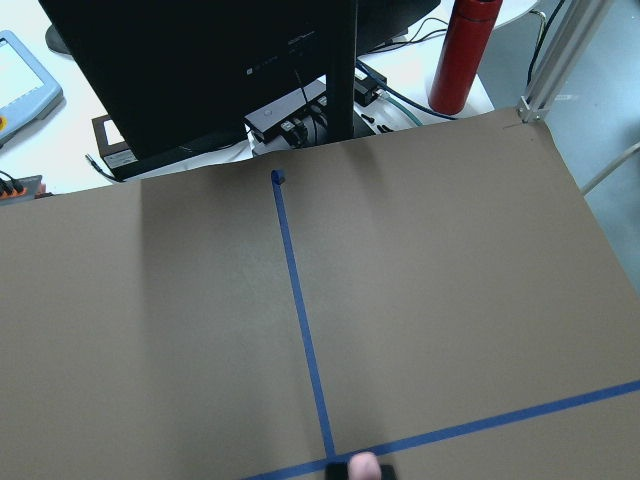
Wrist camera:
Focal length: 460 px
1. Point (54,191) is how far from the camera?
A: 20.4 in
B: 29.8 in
B: 29.8 in
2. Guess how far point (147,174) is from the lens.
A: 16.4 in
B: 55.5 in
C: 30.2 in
C: 30.2 in
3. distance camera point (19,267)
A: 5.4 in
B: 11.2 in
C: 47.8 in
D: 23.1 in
D: 23.1 in
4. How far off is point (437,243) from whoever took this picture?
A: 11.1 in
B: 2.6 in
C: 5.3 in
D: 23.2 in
D: 23.2 in
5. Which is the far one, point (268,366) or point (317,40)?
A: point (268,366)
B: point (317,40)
B: point (317,40)
